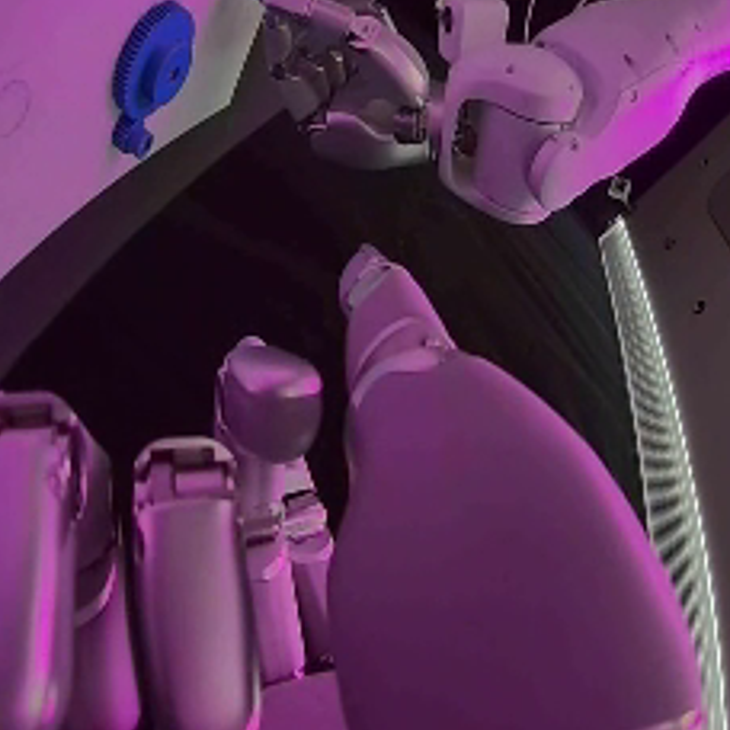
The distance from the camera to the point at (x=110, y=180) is 26.7 cm.
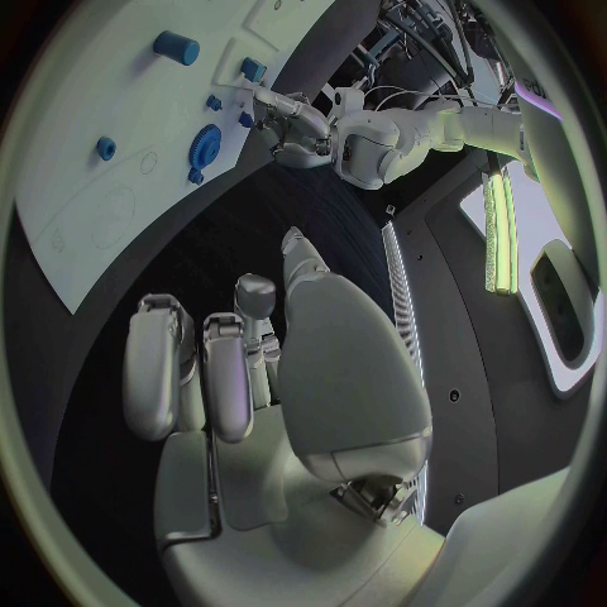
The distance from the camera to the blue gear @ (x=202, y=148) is 18.8 cm.
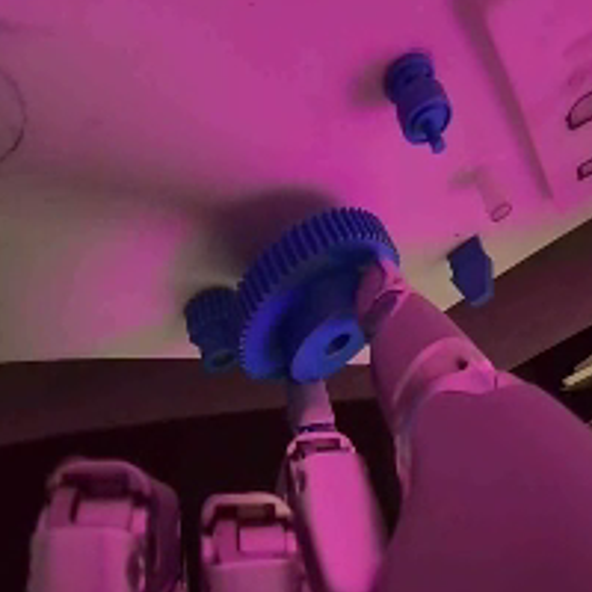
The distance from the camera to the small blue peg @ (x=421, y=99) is 10.0 cm.
